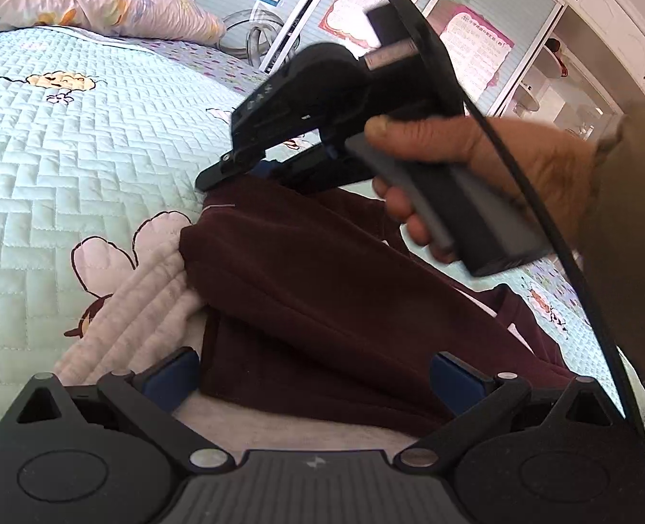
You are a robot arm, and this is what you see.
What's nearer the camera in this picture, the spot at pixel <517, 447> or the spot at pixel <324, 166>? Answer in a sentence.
The spot at pixel <517, 447> is nearer the lens.
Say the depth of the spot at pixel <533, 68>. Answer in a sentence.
It's about 212.1 cm away.
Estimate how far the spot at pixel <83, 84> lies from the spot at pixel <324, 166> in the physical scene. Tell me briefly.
About 31.4 cm apart.
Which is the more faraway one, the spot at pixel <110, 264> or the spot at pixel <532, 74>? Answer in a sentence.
The spot at pixel <532, 74> is further away.
